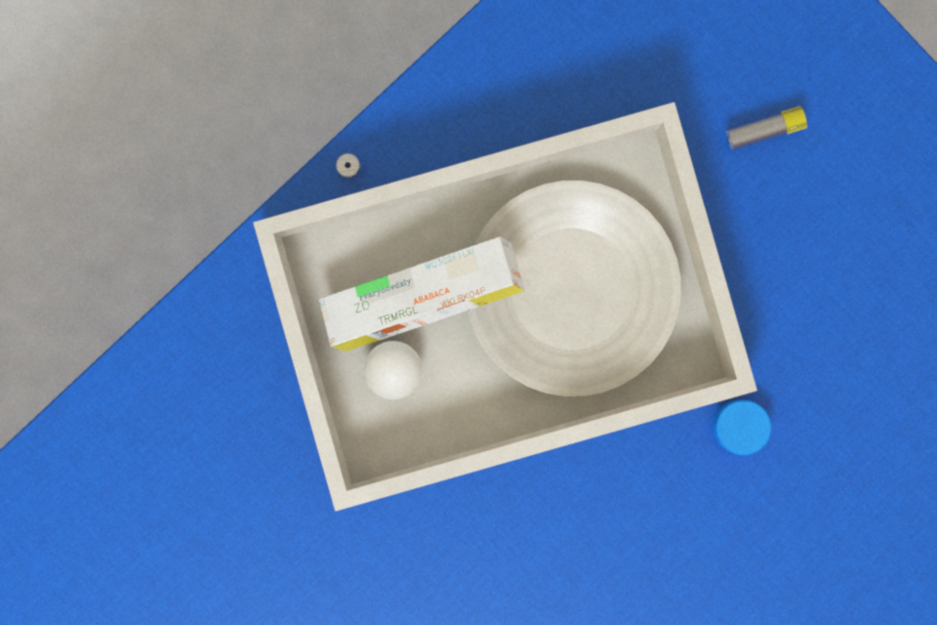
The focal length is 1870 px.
1. Length of the straight line joining the cylinder at (742,427) and the plate at (580,289)?
Roughly 0.6 feet.
2. Camera-to-spot at (545,285) range?
Looks like 5.6 feet.
3. what is distance of the ball at (392,370) to the camera
Its depth is about 5.4 feet.
